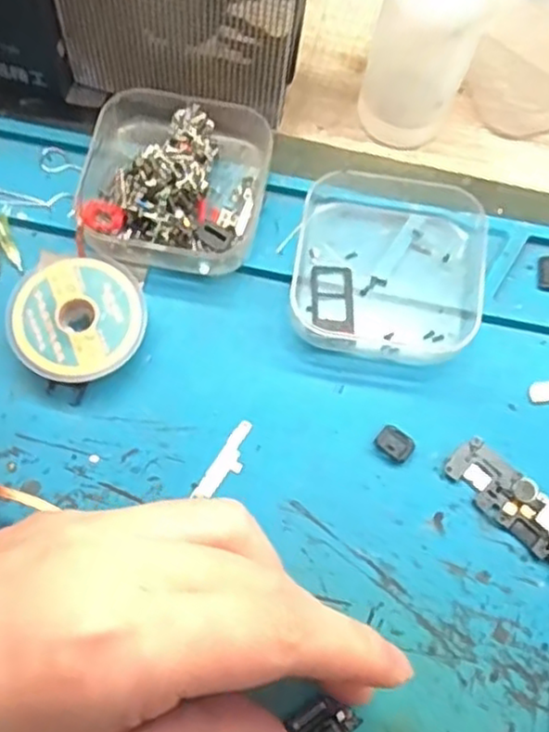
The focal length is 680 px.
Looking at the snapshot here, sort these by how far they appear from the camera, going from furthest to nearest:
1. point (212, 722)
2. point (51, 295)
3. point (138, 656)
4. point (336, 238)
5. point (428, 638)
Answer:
point (336, 238)
point (51, 295)
point (428, 638)
point (212, 722)
point (138, 656)

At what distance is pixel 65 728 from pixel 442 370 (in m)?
0.16

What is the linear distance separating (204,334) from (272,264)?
0.115 ft

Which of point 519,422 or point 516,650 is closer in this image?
point 516,650

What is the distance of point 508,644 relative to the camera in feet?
0.68

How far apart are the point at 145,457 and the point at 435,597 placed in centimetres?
10.4

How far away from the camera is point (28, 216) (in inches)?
9.90

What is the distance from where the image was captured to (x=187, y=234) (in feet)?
0.79

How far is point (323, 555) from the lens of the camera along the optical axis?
215 mm

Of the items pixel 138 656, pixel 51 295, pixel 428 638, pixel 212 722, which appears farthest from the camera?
pixel 51 295

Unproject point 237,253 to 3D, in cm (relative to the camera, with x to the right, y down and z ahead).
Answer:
(-1.3, -3.9, 24.5)

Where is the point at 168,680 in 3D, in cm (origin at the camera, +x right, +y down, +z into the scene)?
(-2.2, 6.6, 13.5)

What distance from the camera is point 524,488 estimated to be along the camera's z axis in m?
0.22

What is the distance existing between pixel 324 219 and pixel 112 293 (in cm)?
8.1

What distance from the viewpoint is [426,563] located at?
215mm

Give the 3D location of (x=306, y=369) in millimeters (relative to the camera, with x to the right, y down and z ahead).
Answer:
(11, 2, 238)

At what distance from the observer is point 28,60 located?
0.25 meters

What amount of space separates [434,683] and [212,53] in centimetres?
22.1

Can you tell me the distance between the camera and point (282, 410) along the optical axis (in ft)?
0.76

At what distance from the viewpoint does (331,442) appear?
0.23 m

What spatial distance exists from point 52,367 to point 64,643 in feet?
0.36

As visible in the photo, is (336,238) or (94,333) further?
(336,238)

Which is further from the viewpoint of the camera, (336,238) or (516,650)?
(336,238)
